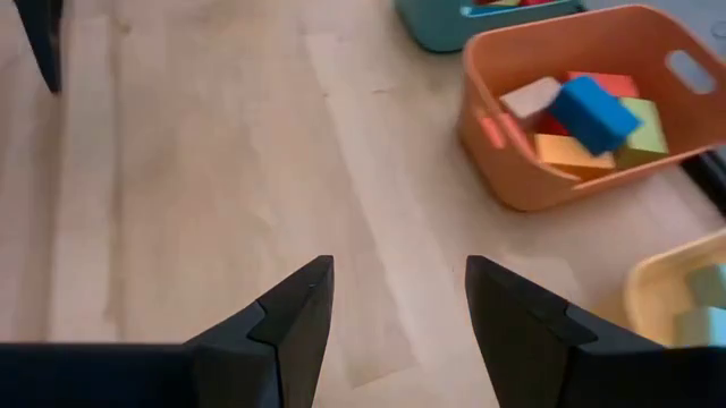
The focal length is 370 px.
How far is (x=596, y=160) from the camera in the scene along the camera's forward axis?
298 mm

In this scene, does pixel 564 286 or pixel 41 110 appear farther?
pixel 41 110

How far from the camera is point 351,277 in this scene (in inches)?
10.88

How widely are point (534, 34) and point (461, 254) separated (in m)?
0.197

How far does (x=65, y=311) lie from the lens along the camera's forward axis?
0.254 meters

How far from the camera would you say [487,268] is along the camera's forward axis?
0.094 m

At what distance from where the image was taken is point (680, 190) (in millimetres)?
329

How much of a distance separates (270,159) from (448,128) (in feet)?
0.550

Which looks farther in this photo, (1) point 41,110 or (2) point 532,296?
(1) point 41,110

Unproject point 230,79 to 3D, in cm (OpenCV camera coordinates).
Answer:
(-13.4, -12.6, 36.5)

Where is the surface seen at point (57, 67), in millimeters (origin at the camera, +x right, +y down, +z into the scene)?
(-211, -95, 249)

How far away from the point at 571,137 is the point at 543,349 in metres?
0.292

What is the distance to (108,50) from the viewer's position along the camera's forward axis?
0.376 meters

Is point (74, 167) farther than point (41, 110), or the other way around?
point (41, 110)

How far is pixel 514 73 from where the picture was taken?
0.332 m

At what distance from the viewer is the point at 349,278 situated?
0.906 ft

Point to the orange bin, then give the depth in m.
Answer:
[590, 108], 0.286 m

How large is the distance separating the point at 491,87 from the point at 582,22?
9.2 cm
